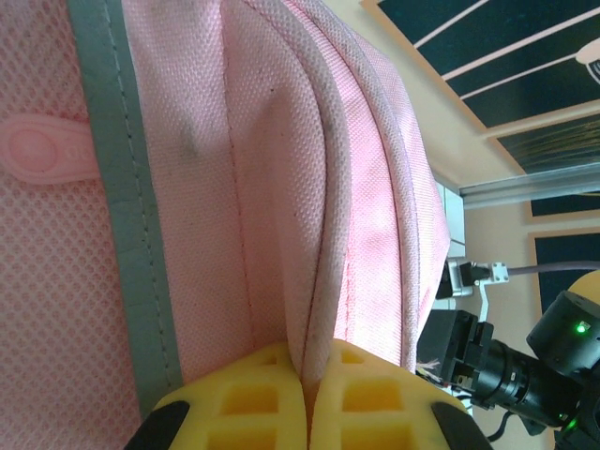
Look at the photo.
Taking depth into account, what's the distance between pixel (x=252, y=162) and pixel (x=185, y=258) (inches)? Roughly is fine. Format: JSON
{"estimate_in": 1}

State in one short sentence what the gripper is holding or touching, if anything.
The gripper is pinching the piped edge of a pink fabric item.

Tell me the distance from the viewpoint to the bag at (x=234, y=187). I need it in inches. Roughly is fine. Format: JSON
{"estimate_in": 3}

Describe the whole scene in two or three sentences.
A pink fabric item with piped edges, a stitched grey strip and a mesh panel fills much of the view, with yellow gripper fingers at the bottom. On the right is black robotic equipment with small green lights. Behind it are a pale wall and dark panels with light-coloured frames.

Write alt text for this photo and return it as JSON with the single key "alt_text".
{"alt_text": "Close-up of yellow gripper fingers at the piped edge of a pink fabric item with a grey strip and mesh, with black robotic equipment in the background."}

